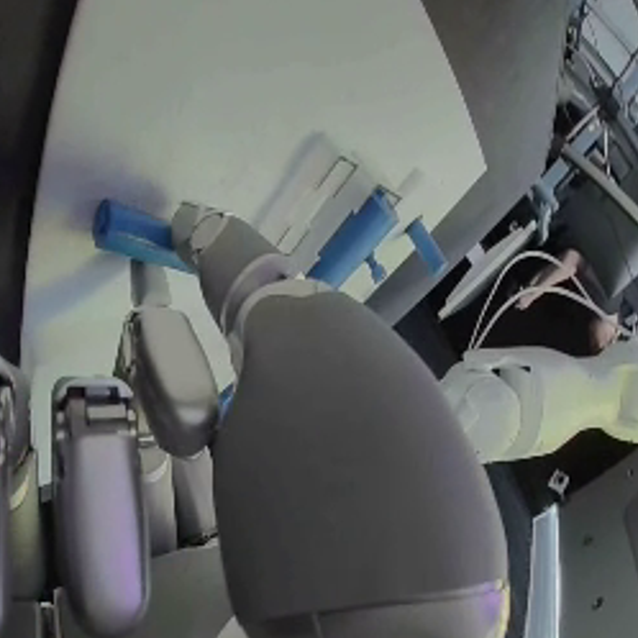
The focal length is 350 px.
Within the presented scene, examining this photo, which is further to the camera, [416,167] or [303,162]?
[416,167]

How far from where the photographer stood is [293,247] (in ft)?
0.611

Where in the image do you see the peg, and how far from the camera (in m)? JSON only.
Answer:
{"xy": [131, 226], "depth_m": 0.103}

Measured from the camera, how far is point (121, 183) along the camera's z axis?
0.327 ft

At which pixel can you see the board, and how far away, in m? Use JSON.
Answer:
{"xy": [267, 11], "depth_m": 0.092}

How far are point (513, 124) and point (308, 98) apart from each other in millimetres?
298

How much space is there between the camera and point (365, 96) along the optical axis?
0.152 metres

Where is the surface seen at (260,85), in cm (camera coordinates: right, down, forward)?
(-1.8, -6.7, 11.2)

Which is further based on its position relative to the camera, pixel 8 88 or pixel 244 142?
pixel 244 142

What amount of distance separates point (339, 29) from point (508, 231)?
1.814 m

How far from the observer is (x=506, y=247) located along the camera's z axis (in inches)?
63.71

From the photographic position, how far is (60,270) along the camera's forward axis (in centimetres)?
10.4

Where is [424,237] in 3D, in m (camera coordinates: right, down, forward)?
(0.092, -0.056, 0.295)

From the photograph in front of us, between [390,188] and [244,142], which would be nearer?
[244,142]

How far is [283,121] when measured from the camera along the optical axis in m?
0.132

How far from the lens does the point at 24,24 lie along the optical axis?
0.050 metres

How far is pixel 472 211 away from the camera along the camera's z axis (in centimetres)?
47.5

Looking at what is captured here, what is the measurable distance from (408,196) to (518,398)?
299mm
